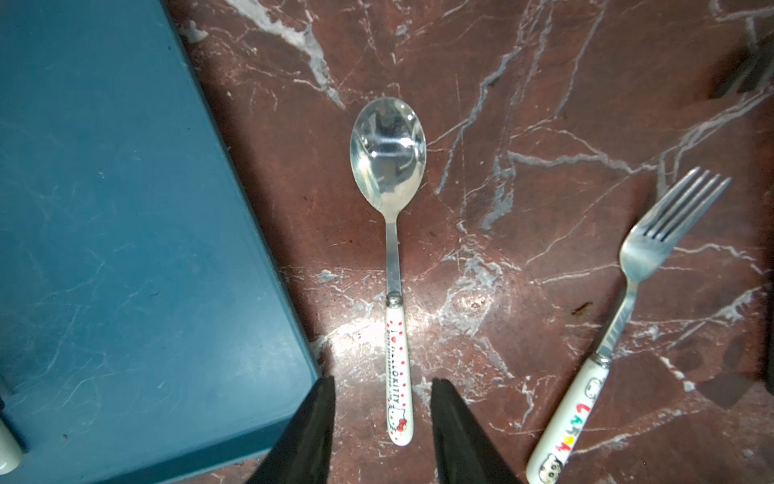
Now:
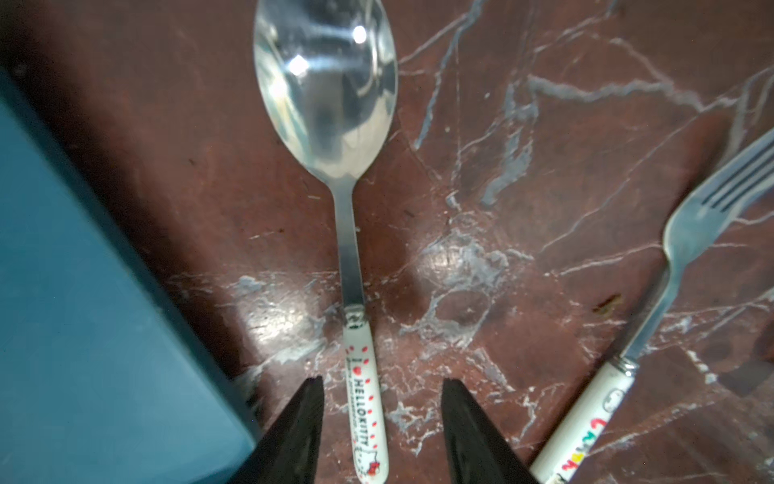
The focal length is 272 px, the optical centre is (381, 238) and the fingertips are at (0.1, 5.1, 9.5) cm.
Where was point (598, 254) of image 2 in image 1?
[569, 269]
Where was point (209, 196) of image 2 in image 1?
[311, 218]
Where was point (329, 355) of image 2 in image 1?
[373, 331]
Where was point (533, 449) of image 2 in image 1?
[534, 436]
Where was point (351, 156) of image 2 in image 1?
[397, 198]
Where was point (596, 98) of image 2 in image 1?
[554, 164]
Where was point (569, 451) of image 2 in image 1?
[561, 434]
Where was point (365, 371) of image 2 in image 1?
[399, 341]
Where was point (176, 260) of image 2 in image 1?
[285, 257]
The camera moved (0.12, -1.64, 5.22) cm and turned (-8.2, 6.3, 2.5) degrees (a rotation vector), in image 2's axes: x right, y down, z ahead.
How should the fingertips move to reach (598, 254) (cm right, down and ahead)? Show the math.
In image 1: (569, 269)
Lens distortion: small
Corrected for the turn = (569, 269) rotated by (8.2, -6.3, -2.5) degrees = (527, 222)
Disparity in x = 527 - 598 = -71 px
Pixels from centre = 527 - 381 = 146 px
Depth = (focal length · move right - pixels from centre · move ahead) / disparity = (272 · 0.12 - 146 · 5.22) / (-71) = (32.64 - 762.12) / (-71) = -729.48 / (-71) = 10.3 cm
Right of the camera = (x - centre x) · depth / focal length = (598 - 381) · 10.3 / 272 = 8.2 cm
Down from the camera = (y - centre y) · depth / focal length = (254 - 238) · 10.3 / 272 = 0.6 cm
From the fingertips = (right, down, depth) - fingertips = (8.2, 0.6, 10.3) - (0.1, 5.1, 9.5) = (8.1, -4.5, 0.8) cm
Between the fingers? no
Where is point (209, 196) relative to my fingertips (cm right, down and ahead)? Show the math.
In image 1: (311, 218)
Lens distortion: small
Corrected for the turn = (311, 218) rotated by (8.2, -6.3, -2.5) degrees = (274, 181)
Disparity in x = 274 - 209 = 65 px
Pixels from centre = 274 - 381 = -107 px
Depth = (focal length · move right - pixels from centre · move ahead) / disparity = (272 · 0.12 - (-107) · 5.22) / 65 = (32.64 - (-558.54)) / 65 = 591.18 / 65 = 9.1 cm
Right of the camera = (x - centre x) · depth / focal length = (209 - 381) · 9.1 / 272 = -5.8 cm
Down from the camera = (y - centre y) · depth / focal length = (196 - 238) · 9.1 / 272 = -1.4 cm
From the fingertips = (right, down, depth) - fingertips = (-5.8, -1.4, 9.1) - (0.1, 5.1, 9.5) = (-5.9, -6.5, -0.4) cm
Between the fingers? no
